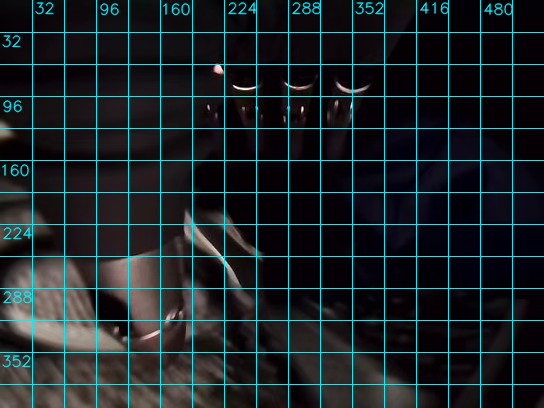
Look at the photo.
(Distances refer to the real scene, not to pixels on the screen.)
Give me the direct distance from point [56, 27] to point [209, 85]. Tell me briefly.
About 26 mm apart.
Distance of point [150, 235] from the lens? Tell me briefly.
About 66 mm.
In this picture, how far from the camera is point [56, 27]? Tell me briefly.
Maybe 37 mm.
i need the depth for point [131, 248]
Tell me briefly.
Point [131, 248] sits about 65 mm away.
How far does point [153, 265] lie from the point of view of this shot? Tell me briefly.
Maybe 71 mm.
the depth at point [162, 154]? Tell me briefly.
Estimated at 56 mm.
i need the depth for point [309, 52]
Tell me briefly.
Approximately 76 mm.
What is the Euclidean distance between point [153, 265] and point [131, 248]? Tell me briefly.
They're about 8 mm apart.
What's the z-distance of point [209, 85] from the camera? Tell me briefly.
Its depth is about 56 mm.
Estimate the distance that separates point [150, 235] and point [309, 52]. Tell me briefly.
66 mm
